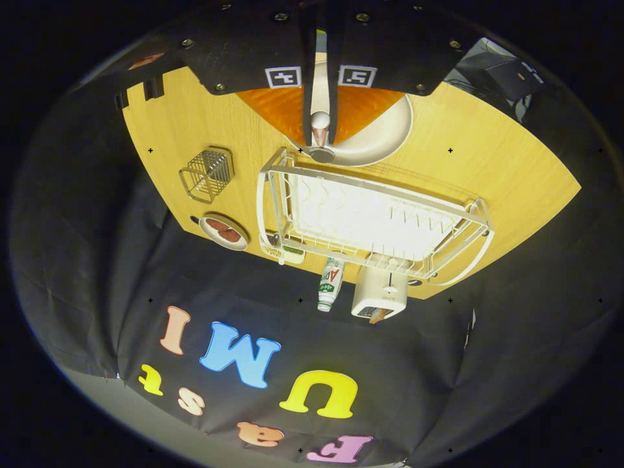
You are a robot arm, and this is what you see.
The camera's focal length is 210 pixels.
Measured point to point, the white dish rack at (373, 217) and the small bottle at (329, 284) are 23.7 centimetres apart.
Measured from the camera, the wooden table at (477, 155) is 24.1 centimetres away.
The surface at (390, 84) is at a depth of 5.8 centimetres.
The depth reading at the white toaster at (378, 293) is 46.9 centimetres.
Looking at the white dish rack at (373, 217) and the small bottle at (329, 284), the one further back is the small bottle.
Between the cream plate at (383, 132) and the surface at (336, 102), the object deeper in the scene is the cream plate at (383, 132).
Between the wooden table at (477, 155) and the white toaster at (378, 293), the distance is 39.4 centimetres.
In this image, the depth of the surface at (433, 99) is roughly 19.4 centimetres.
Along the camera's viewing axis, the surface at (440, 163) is 28.3 centimetres out.
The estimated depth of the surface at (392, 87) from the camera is 6.0 centimetres.
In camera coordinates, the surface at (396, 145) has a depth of 25.0 centimetres.
